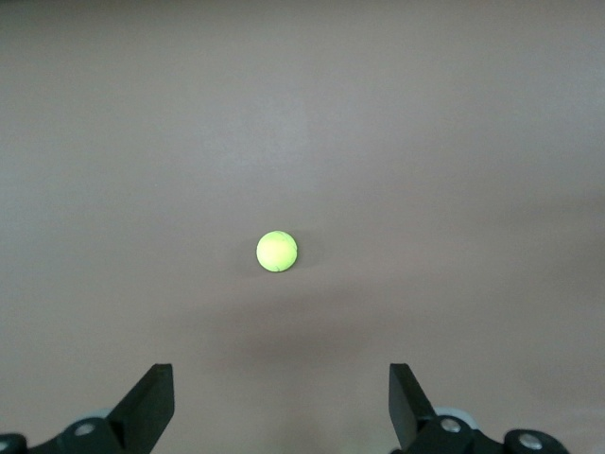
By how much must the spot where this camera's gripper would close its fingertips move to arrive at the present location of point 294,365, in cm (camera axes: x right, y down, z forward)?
(-0.9, 17.7, 48.7)

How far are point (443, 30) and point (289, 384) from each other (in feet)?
2.176

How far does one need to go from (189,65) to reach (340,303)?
1.557 ft

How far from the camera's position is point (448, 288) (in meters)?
0.645

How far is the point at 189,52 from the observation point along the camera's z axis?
0.599m

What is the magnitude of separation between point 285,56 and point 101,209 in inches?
15.88

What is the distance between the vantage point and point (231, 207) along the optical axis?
62.4 cm

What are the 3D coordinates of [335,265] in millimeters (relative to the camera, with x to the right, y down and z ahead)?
(51, 59, 637)

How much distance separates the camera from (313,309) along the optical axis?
0.643 metres

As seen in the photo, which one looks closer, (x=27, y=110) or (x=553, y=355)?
(x=27, y=110)

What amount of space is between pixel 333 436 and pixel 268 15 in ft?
2.428

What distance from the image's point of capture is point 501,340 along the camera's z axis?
0.656 metres

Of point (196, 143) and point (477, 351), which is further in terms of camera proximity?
point (477, 351)

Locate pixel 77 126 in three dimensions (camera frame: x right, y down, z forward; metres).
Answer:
(-0.379, -0.175, 0.605)

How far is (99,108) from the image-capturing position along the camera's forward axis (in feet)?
1.980

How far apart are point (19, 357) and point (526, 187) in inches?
36.75

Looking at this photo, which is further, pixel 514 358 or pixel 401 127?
pixel 514 358

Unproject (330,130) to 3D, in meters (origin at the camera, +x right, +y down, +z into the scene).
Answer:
(0.042, -0.168, 0.617)

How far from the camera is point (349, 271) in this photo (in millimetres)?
639

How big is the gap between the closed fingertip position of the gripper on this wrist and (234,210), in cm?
48.3

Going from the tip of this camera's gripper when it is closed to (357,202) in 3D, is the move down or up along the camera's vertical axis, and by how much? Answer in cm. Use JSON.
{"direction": "up", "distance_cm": 11.1}

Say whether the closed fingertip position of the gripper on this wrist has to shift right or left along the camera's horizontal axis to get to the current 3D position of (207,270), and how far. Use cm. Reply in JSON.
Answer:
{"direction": "left", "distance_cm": 15.9}

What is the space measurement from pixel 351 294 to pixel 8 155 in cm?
62.3

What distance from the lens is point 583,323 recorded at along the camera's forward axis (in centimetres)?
65.7

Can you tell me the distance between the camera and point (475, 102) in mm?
618
